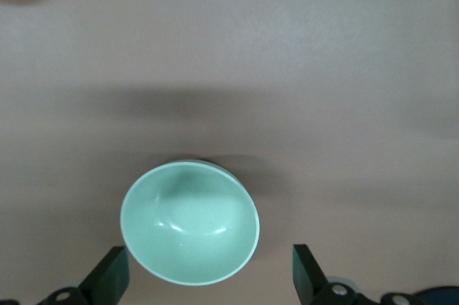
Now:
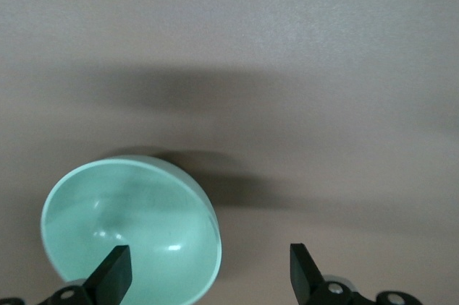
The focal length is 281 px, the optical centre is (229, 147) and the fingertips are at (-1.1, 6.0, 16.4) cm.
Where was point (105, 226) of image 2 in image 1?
[165, 218]
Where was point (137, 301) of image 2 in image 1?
[194, 273]
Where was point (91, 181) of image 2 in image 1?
[154, 184]
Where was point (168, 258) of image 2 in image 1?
[217, 239]
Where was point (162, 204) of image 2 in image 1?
[210, 196]
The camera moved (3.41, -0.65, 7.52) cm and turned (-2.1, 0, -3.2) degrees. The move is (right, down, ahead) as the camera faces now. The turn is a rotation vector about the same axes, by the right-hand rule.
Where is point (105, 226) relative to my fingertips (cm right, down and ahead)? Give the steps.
In image 1: (165, 218)
Lens distortion: small
Without the rotation = (165, 218) rotated by (2.1, 0, 3.2) degrees = (162, 204)
Disparity in x = 162 - 105 = 57 px
Pixels from centre = 162 - 229 = -67 px
Depth = (focal length · move right - pixels from centre · move ahead) / disparity = (281 · 3.41 - (-67) · 7.52) / 57 = (958.21 - (-503.84)) / 57 = 1462.05 / 57 = 25.6 cm
Right of the camera = (x - centre x) · depth / focal length = (105 - 229) · 25.6 / 281 = -11.3 cm
Down from the camera = (y - centre y) · depth / focal length = (226 - 147) · 25.6 / 281 = 7.2 cm
From the fingertips = (right, down, depth) - fingertips = (-11.3, 7.2, 25.6) - (-1.1, 6.0, 16.4) = (-10.2, 1.2, 9.2) cm
Between the fingers? no
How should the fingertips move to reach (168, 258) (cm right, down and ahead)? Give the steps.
In image 1: (217, 239)
Lens distortion: small
Without the rotation = (217, 239) rotated by (2.1, 0, 3.2) degrees = (212, 227)
Disparity in x = 212 - 168 = 44 px
Pixels from centre = 212 - 229 = -17 px
Depth = (focal length · move right - pixels from centre · move ahead) / disparity = (281 · 3.41 - (-17) · 7.52) / 44 = (958.21 - (-127.84)) / 44 = 1086.05 / 44 = 24.7 cm
Right of the camera ≈ -5.5 cm
Down from the camera ≈ 9.9 cm
From the fingertips = (right, down, depth) - fingertips = (-5.5, 9.9, 24.7) - (-1.1, 6.0, 16.4) = (-4.4, 3.9, 8.3) cm
Between the fingers? no
